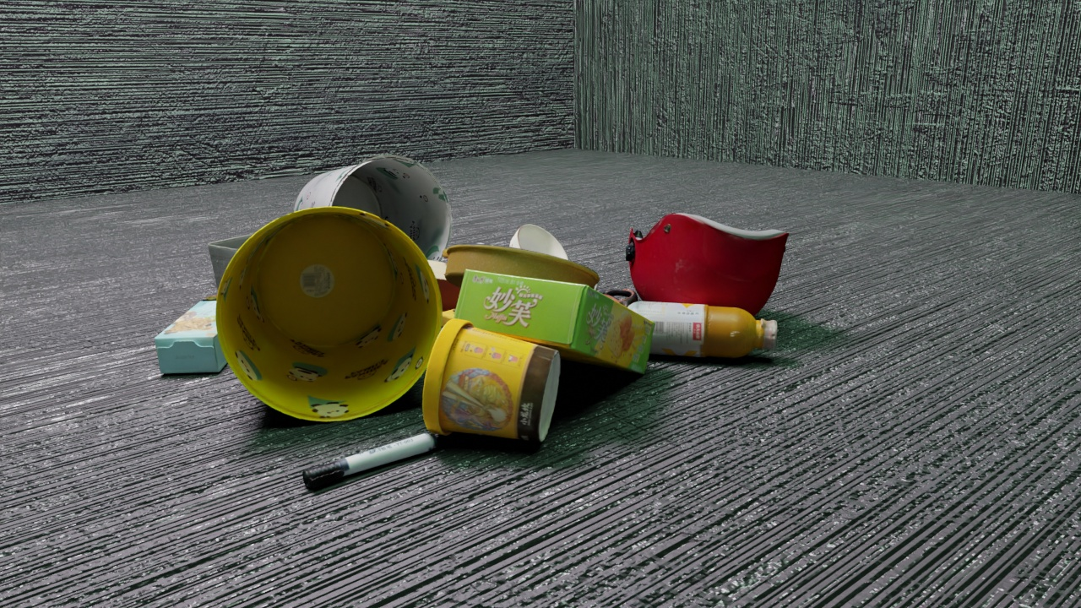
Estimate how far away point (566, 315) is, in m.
0.86
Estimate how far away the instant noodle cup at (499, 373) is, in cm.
78.0
